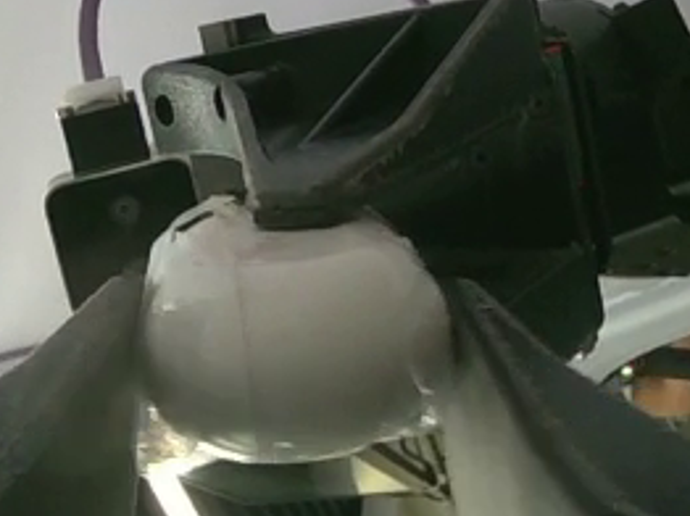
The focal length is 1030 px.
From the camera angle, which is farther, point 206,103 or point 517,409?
point 206,103

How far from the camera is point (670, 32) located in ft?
1.12

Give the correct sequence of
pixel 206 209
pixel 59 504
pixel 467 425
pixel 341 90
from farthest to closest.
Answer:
pixel 341 90, pixel 206 209, pixel 467 425, pixel 59 504

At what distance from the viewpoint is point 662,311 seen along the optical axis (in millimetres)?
480

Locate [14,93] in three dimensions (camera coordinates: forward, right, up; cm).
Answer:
(79.5, -26.1, 13.0)

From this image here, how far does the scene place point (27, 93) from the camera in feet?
2.60

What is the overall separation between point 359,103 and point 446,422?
8.9cm

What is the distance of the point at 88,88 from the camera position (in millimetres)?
289

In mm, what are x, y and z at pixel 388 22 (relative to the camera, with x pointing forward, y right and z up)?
(216, 9, 50)

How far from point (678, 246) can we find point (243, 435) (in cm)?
24.9

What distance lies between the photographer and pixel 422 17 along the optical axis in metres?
0.21

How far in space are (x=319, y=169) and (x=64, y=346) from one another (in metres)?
0.05

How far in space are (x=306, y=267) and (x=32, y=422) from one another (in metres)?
0.04

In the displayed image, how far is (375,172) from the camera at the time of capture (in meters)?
0.15

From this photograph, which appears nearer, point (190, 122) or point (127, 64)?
point (190, 122)

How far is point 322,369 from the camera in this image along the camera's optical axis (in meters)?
0.12

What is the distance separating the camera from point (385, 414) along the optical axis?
0.415ft

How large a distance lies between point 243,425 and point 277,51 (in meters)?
0.12

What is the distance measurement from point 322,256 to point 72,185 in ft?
0.57

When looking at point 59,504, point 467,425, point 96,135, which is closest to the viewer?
point 59,504

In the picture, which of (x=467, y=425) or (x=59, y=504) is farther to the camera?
(x=467, y=425)

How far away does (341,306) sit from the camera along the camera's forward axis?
0.403 feet

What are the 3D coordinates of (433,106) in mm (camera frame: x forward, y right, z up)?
(170, 15, 25)
